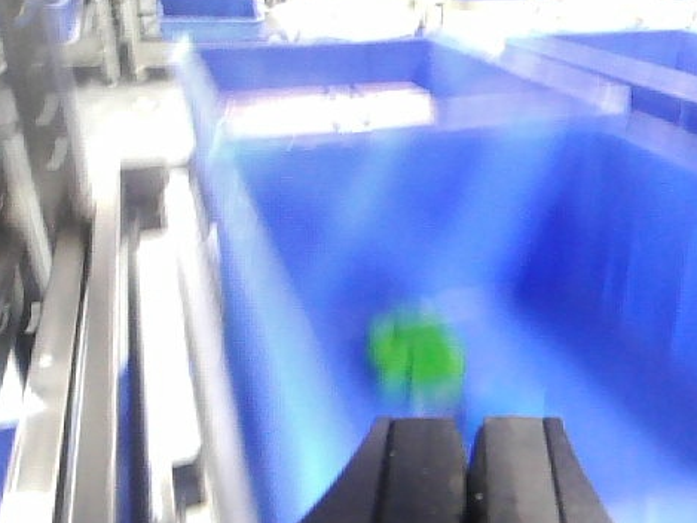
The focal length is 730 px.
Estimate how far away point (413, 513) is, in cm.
8.9
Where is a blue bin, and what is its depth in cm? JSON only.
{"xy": [694, 305], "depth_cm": 52.2}
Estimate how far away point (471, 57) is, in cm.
87.3
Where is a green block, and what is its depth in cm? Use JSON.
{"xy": [415, 354], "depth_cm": 51.1}
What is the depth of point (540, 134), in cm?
58.0
